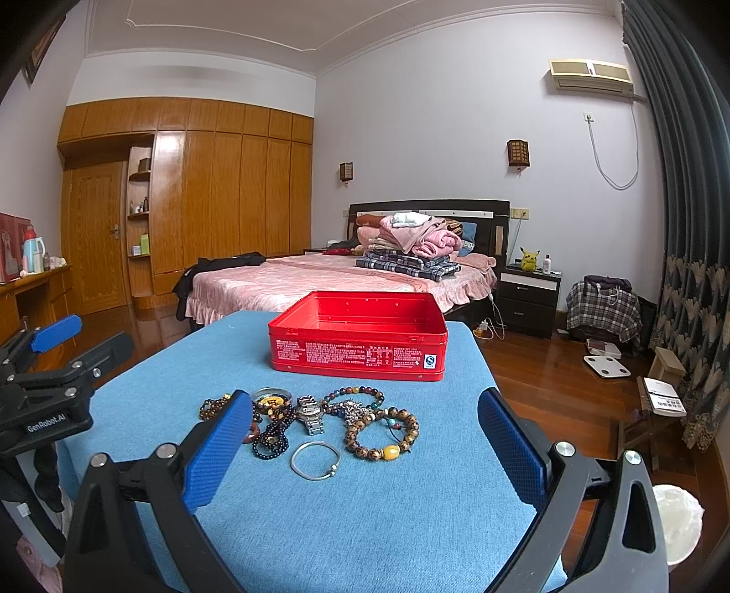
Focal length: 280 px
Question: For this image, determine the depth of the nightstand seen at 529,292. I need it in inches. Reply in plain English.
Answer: The estimated depth of the nightstand seen at 529,292 from the camera is 70.3 in.

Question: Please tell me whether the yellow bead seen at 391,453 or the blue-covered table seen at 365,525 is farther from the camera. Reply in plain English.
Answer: Of the yellow bead seen at 391,453 and the blue-covered table seen at 365,525, the one sitting further away is the yellow bead.

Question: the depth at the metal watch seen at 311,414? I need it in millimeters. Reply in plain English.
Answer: The metal watch seen at 311,414 lies at roughly 275 mm from the camera.

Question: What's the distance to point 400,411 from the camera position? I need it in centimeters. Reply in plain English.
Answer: Along the camera's viewing axis, point 400,411 is 28.2 cm out.

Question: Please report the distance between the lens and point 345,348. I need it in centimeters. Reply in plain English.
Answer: The camera sees point 345,348 at a depth of 35.6 cm.

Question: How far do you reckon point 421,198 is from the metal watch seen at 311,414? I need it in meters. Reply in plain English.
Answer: The metal watch seen at 311,414 lies at a distance from point 421,198 of about 2.785 m.

